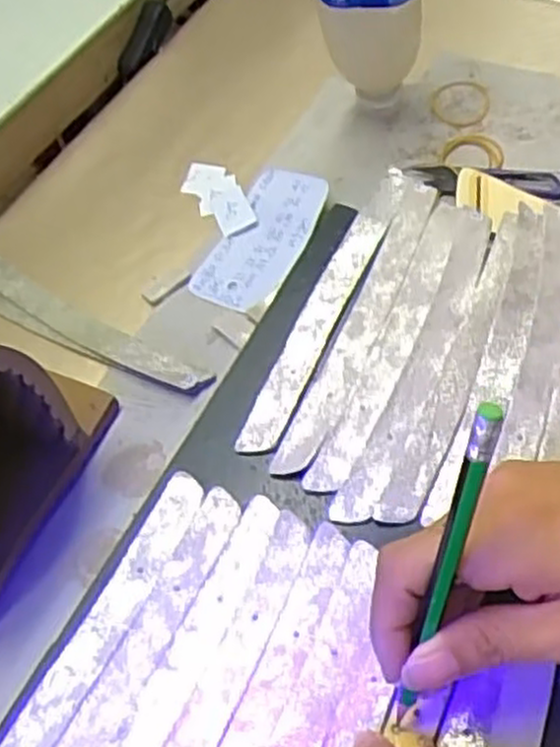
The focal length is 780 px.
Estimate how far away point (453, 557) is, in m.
0.24
